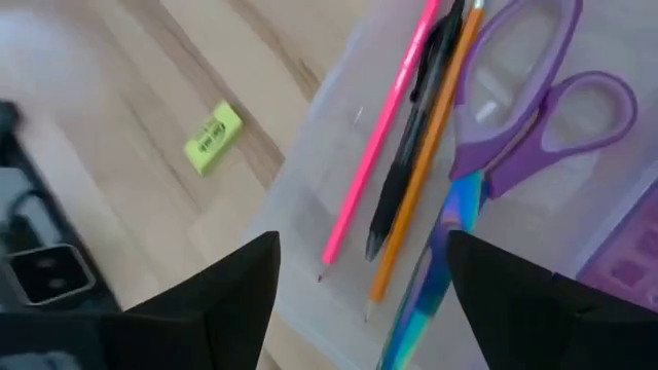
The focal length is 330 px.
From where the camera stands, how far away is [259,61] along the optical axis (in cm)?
20.8

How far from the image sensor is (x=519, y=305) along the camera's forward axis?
71 millimetres

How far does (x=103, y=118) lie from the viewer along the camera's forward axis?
0.840ft

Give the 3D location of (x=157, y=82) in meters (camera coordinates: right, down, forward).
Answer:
(-0.123, -0.074, 0.236)

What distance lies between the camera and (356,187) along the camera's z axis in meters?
0.185

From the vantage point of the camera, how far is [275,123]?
0.206m

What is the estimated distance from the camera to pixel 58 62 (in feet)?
0.887

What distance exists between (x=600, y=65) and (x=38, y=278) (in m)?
0.354

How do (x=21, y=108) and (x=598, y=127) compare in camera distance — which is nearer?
(x=598, y=127)

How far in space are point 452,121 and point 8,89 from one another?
0.372 metres

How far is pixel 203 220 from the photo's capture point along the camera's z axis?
0.744 ft

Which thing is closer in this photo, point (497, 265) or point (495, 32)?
point (497, 265)

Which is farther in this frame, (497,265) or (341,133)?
(341,133)

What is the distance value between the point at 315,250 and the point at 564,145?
0.138 meters

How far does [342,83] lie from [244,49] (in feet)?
0.234

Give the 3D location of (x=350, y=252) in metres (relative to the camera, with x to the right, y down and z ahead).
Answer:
(0.011, 0.038, 0.191)

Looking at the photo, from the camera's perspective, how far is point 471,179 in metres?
0.144

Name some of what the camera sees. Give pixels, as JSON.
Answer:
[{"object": "clear case", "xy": [339, 185]}]
